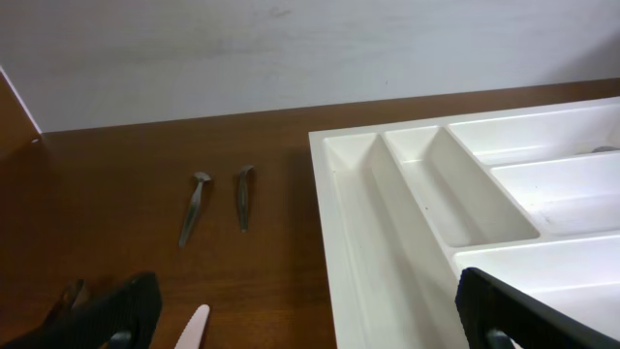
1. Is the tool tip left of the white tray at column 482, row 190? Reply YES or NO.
YES.
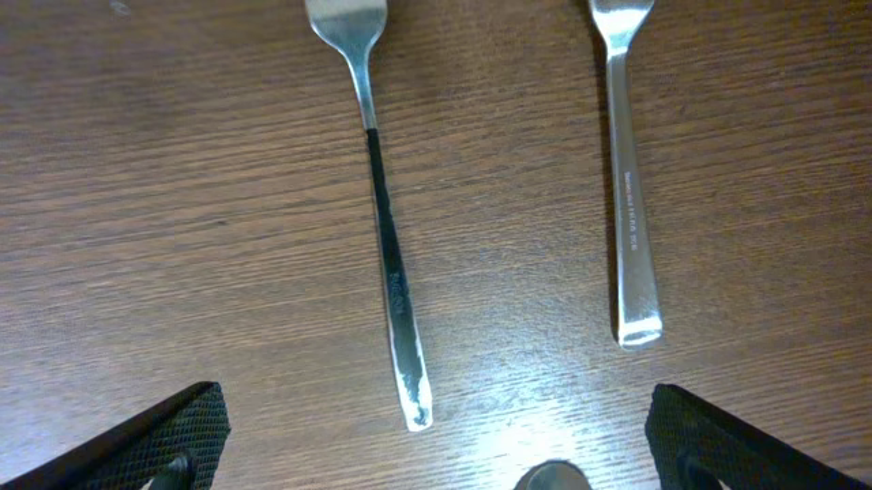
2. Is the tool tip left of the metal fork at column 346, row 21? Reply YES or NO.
NO.
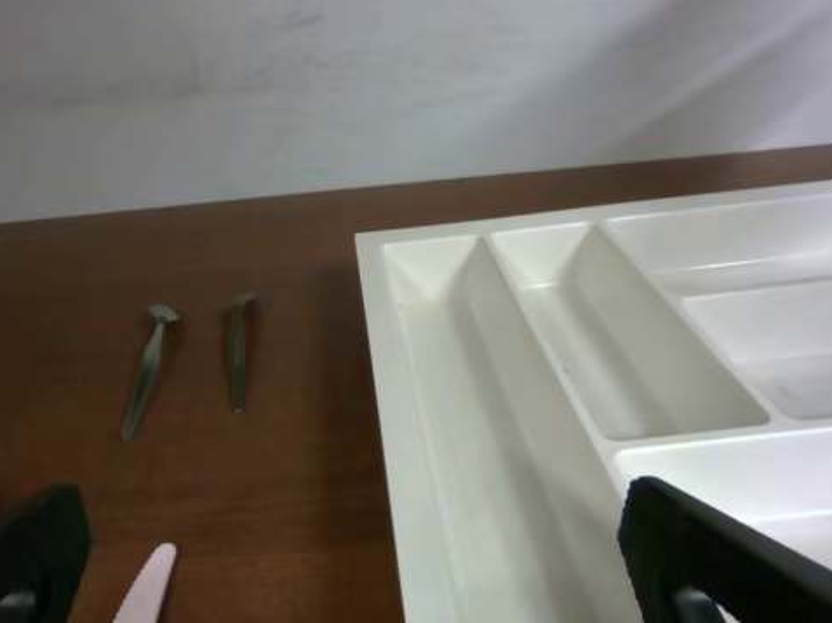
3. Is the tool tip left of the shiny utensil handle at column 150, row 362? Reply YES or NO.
NO.
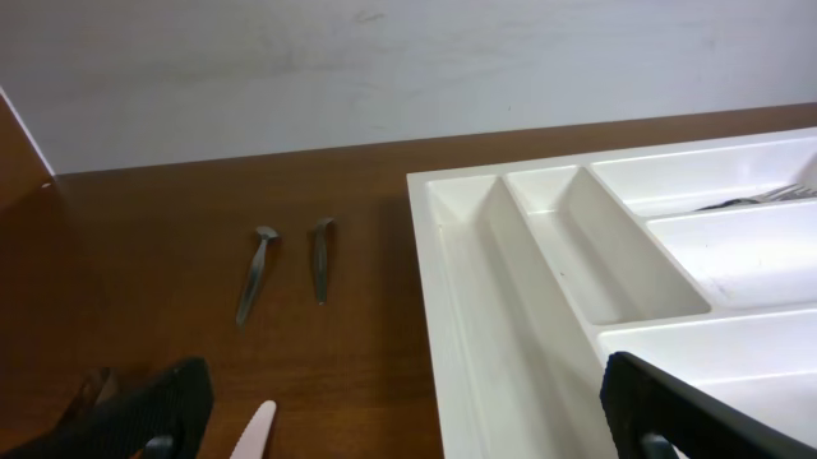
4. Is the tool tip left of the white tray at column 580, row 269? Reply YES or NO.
YES.
